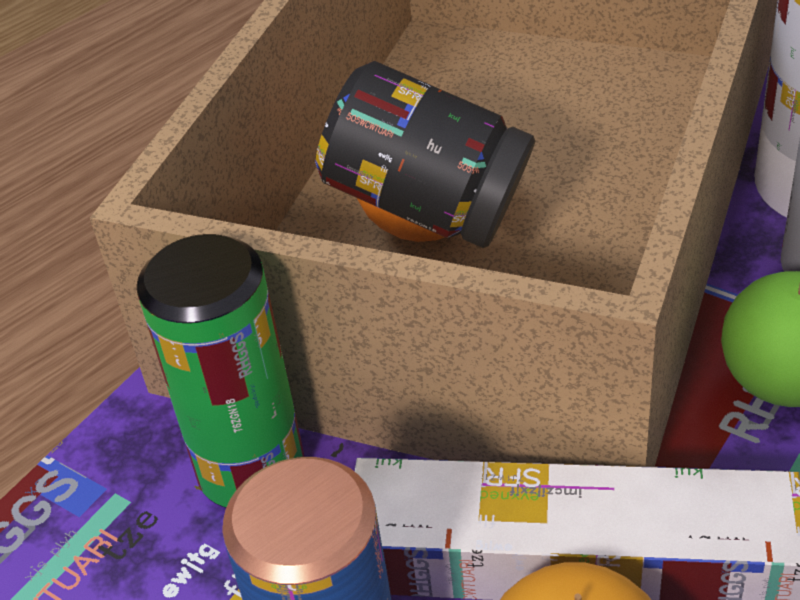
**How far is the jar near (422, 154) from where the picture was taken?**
The jar near (422, 154) sits about 602 mm away.

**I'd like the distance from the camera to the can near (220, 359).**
528 mm or so.

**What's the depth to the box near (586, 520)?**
Depth: 538 mm.

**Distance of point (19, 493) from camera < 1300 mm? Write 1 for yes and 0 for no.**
1

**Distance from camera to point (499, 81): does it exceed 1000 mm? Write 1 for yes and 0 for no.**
0

